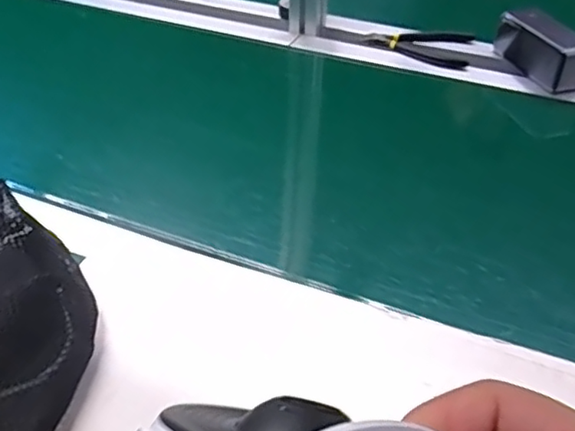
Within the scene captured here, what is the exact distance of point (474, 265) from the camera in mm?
484

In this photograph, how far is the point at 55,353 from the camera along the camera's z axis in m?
0.378

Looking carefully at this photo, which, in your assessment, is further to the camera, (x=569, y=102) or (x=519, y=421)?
(x=569, y=102)

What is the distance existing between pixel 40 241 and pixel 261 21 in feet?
1.846

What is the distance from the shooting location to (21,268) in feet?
1.265

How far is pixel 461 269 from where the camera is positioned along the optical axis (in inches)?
18.92

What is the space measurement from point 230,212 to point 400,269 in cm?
15.6

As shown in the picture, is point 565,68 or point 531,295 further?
point 565,68

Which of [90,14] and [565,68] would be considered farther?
[90,14]

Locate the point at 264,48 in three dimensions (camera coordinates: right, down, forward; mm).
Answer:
(-31, -227, 826)

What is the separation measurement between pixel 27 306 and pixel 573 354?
367 millimetres

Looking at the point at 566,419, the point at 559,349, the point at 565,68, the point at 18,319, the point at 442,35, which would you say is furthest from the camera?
the point at 442,35

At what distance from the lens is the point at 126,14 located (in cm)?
86.8

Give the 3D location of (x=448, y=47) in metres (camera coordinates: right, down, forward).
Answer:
(0.213, -0.222, 0.801)

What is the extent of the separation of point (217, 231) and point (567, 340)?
283mm

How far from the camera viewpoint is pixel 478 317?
45.0 centimetres

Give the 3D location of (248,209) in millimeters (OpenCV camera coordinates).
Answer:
(-34, -5, 536)

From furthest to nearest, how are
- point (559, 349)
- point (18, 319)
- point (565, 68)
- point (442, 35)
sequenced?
point (442, 35) → point (565, 68) → point (559, 349) → point (18, 319)

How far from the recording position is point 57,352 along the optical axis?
14.99 inches

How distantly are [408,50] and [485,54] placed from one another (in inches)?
3.95

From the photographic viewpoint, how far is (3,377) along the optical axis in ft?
1.144

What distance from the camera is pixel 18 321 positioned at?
37.0cm
